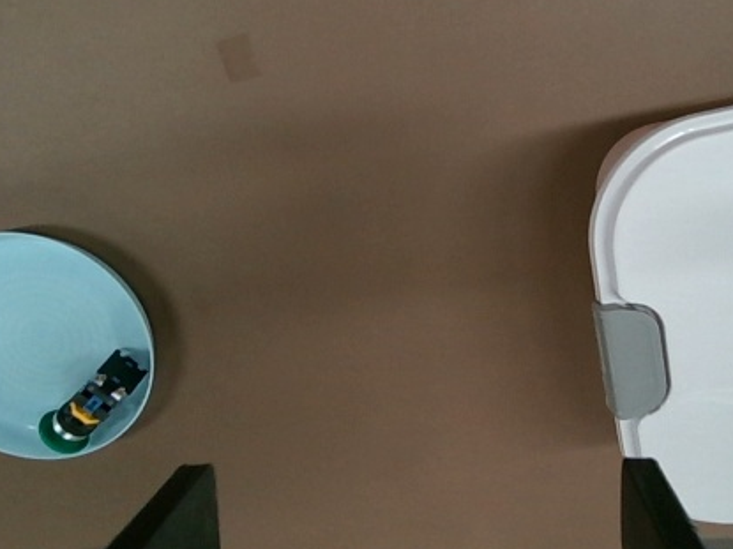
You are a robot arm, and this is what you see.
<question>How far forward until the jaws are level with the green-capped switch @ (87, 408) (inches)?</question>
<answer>12.6</answer>
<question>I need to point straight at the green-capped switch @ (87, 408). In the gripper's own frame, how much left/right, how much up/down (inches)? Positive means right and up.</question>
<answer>-10.5, -4.3</answer>
